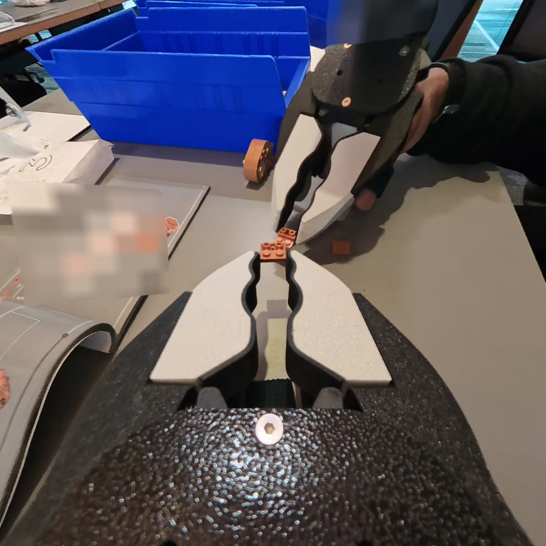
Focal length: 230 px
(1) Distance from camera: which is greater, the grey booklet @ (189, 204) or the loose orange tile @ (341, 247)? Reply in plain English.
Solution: Ranking the grey booklet @ (189, 204) and the loose orange tile @ (341, 247) by depth, the farther comes out as the grey booklet.
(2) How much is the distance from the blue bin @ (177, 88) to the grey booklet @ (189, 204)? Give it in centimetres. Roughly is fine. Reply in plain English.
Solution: Measured point to point, the blue bin @ (177, 88) and the grey booklet @ (189, 204) are 13 centimetres apart.
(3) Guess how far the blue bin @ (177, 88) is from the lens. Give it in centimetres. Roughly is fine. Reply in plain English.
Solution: From the lens, the blue bin @ (177, 88) is about 25 centimetres away.
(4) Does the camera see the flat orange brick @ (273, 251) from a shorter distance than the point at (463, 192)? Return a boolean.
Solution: true
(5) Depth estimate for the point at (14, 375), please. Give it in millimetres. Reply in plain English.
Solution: The point at (14, 375) lies at roughly 127 millimetres from the camera.
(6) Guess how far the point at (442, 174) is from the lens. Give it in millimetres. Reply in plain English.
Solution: The point at (442, 174) appears at a camera distance of 271 millimetres.
